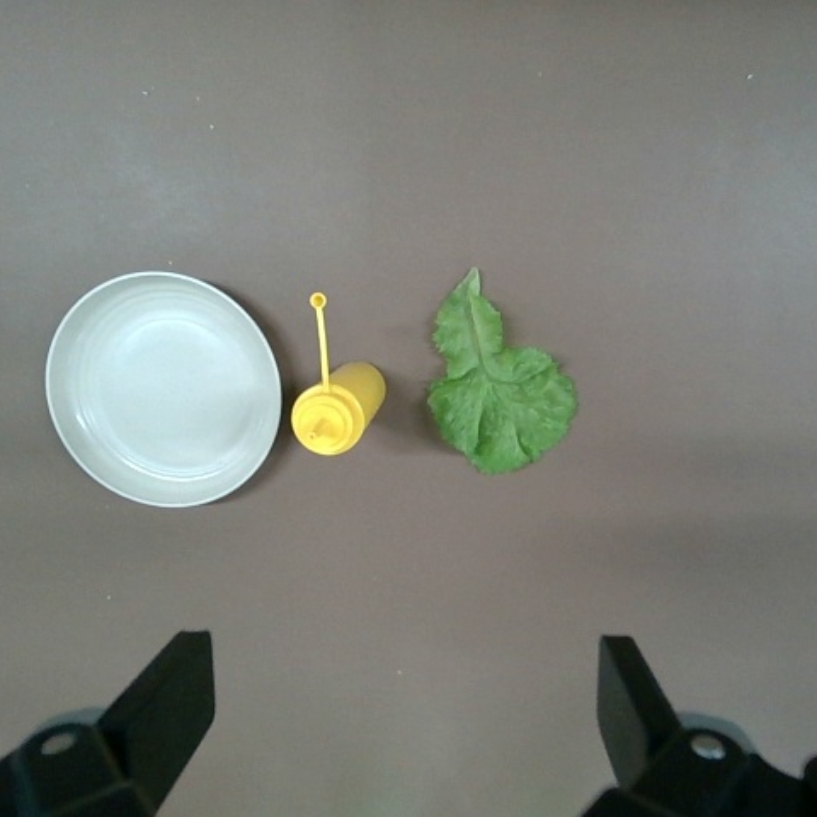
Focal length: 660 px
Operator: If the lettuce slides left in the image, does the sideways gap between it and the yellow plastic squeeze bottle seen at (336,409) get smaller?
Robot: yes
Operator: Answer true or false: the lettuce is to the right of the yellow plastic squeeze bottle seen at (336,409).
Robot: true
